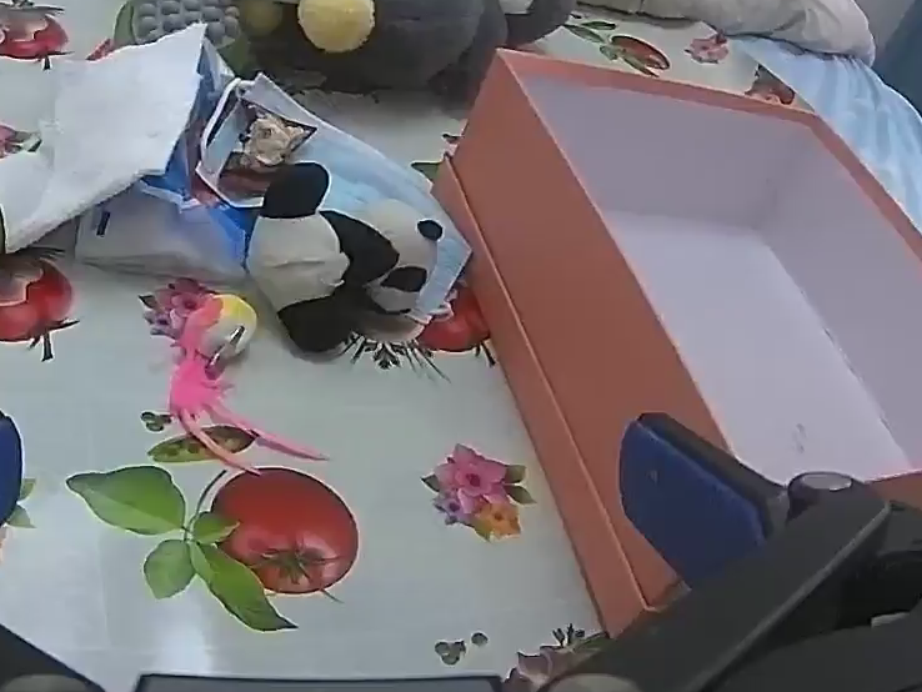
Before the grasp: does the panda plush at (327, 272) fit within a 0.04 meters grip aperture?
no
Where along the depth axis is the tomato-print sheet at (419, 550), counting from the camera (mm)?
430 millimeters
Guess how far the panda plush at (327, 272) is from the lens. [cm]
51.0 centimeters
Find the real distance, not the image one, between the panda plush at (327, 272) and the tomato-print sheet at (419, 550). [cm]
15.9 centimeters
